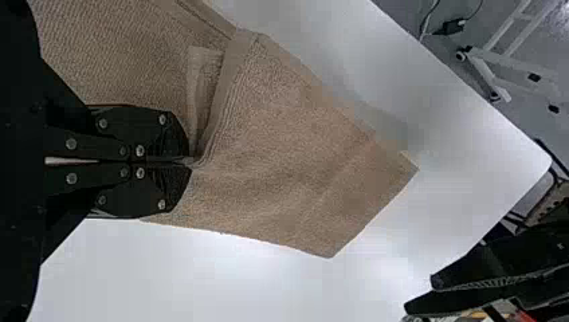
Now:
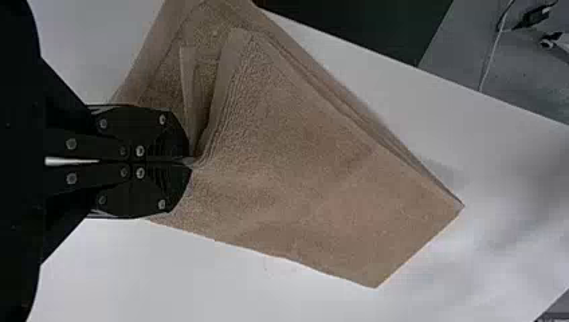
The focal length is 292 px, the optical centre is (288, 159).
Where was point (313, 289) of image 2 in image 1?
[135, 247]
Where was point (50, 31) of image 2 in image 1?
out of view
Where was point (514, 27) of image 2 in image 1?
[434, 33]
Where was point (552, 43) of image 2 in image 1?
[464, 56]
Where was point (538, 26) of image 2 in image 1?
[454, 37]
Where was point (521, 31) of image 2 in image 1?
[439, 38]
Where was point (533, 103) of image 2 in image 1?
hidden
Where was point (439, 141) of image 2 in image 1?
[303, 48]
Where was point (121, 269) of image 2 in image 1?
out of view
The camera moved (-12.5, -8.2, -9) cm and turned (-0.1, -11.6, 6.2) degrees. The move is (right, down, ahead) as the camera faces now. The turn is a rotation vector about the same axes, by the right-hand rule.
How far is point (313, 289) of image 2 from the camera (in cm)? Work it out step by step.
Match in image 1: (135, 247)
Lens distortion: small
Without the rotation = (135, 247) rotated by (0.1, 11.6, -6.2) degrees = (213, 252)
Shift in x = 213 - 313 = -100 px
Pixels from centre = 213 - 288 = -75 px
Depth = (focal length * move right - pixels from centre * move ahead) / shift = (292 * (-12.5) - (-75) * (-9)) / (-100) = (-3650 - 675) / (-100) = -4325 / (-100) = 43.2 cm
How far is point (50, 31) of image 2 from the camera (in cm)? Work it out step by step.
Match in image 1: out of view, so can't triangulate
Depth ≈ 20.6 cm
